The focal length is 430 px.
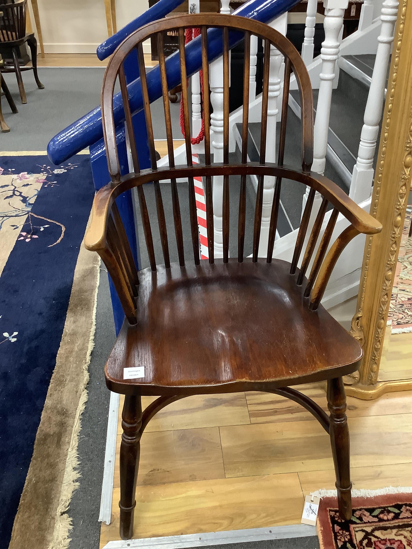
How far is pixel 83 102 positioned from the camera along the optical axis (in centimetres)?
400

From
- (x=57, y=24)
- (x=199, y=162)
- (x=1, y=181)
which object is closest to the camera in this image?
(x=199, y=162)

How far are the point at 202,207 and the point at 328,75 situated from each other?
2.98 feet

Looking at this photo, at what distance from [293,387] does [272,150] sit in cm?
76

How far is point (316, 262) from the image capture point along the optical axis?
38.5 inches

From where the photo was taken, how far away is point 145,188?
7.50ft

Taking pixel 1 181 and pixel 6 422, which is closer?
pixel 6 422

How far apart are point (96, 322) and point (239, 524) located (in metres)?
0.92

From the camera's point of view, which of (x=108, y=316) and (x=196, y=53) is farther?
(x=108, y=316)

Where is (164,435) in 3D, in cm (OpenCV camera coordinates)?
(-12, 47, 128)

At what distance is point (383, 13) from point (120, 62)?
0.68m

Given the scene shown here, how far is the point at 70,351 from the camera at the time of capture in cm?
158

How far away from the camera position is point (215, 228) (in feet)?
4.66

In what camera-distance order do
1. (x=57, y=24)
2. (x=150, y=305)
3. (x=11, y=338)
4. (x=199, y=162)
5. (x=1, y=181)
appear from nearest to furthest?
(x=150, y=305)
(x=11, y=338)
(x=199, y=162)
(x=1, y=181)
(x=57, y=24)

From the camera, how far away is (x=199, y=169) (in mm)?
1070

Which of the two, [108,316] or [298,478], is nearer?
[298,478]

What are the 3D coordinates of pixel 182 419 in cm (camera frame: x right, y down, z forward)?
(-7, 44, 132)

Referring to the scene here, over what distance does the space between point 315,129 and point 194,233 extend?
462 mm

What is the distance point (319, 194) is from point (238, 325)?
574 millimetres

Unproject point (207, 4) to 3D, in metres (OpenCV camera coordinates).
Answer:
(0.01, -2.32, 3.73)

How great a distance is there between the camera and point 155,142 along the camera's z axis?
9.96ft

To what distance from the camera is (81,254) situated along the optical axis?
2102mm

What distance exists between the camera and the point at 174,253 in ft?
6.13
